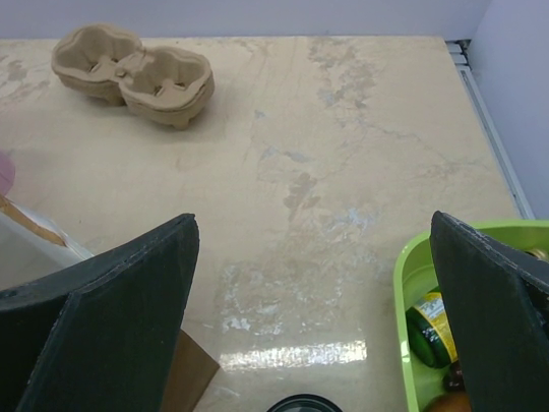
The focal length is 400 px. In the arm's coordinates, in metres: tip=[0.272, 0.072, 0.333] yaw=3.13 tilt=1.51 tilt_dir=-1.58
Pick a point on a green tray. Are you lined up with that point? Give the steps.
Green tray: at (414, 279)
Spot straight below the gripper: (300, 375)
Error right in the image ≈ 0.128 m
Error up in the image ≈ 0.100 m
Image right, in the arm's axes = (cos(yaw), sin(yaw)) = (cos(3.13), sin(3.13)) = (-1.000, 0.012)
Image up, in the arm's axes = (-sin(yaw), cos(yaw)) = (-0.012, -1.000)
Move = error right × image right + error up × image up = 0.128 × (-1.000, 0.012) + 0.100 × (-0.012, -1.000) = (-0.129, -0.098) m
Goal = tip + move = (0.272, 0.072) + (-0.129, -0.098) = (0.143, -0.026) m
Distance to move = √((-0.129)² + (-0.098)²) = 0.162 m
Lined up (within 0.02 m)? 0.162 ≥ 0.02, so no
